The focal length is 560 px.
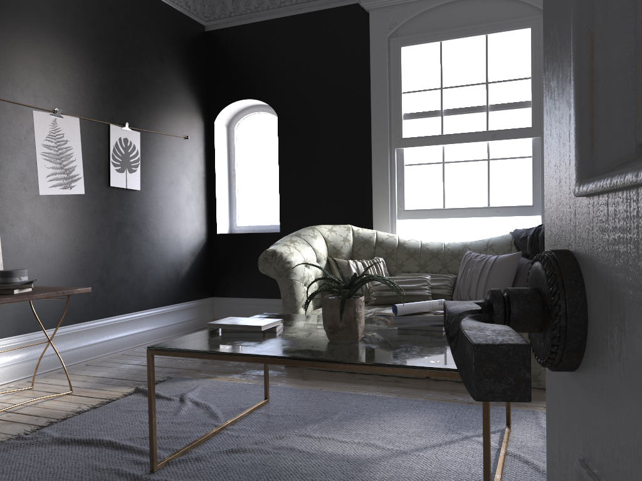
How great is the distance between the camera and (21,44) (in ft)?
13.9

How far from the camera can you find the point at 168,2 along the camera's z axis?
587cm

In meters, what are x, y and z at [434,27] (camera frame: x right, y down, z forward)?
(1.11, -2.20, 5.43)

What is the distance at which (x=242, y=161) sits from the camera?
6.79m

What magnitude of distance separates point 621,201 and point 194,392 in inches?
145

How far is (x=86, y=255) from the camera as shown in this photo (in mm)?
4829

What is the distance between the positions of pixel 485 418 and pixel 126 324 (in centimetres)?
413

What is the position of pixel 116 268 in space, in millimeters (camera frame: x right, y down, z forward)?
(-1899, 162, 5172)

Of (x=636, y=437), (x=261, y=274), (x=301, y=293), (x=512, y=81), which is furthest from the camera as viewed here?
(x=261, y=274)

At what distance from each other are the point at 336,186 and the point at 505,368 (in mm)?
5822

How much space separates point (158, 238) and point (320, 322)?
3.23m

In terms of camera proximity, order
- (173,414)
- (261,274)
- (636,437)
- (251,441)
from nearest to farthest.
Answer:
(636,437) → (251,441) → (173,414) → (261,274)

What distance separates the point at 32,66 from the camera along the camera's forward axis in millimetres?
4339

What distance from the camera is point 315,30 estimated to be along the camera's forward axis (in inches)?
236

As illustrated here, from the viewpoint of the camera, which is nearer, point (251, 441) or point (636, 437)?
point (636, 437)

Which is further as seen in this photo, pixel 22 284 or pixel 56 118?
pixel 56 118

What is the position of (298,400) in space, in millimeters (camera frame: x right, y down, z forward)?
(-139, 934, 3483)

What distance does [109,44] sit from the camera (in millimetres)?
5103

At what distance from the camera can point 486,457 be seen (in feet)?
6.24

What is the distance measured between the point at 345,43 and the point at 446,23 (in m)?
1.08

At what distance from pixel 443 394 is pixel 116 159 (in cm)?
358

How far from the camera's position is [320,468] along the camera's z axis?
2.46 m

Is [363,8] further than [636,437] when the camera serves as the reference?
Yes
